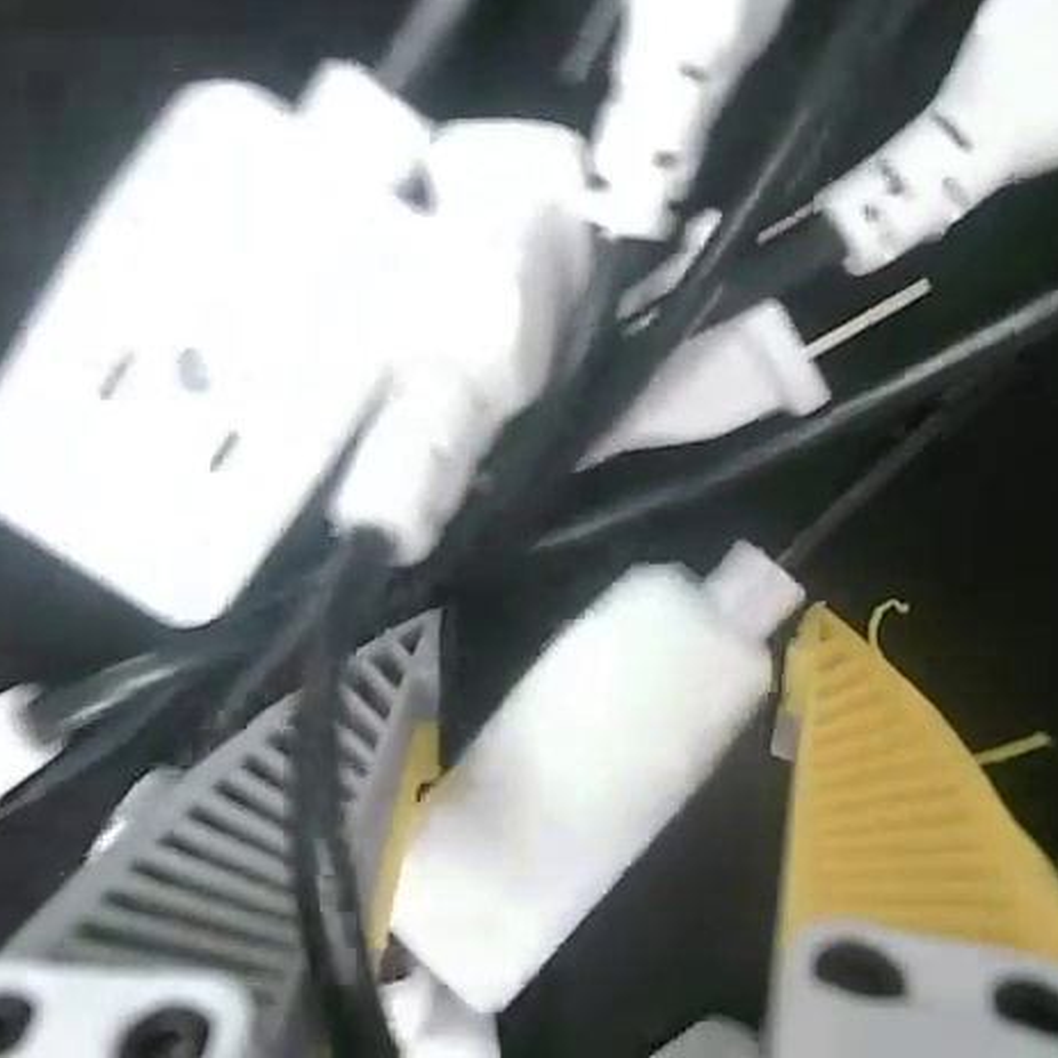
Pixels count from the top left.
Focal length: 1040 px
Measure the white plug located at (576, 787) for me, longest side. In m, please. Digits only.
0.06
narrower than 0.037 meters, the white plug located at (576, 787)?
Yes
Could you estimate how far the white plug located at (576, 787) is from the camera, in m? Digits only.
0.10
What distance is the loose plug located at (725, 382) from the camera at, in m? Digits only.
0.10
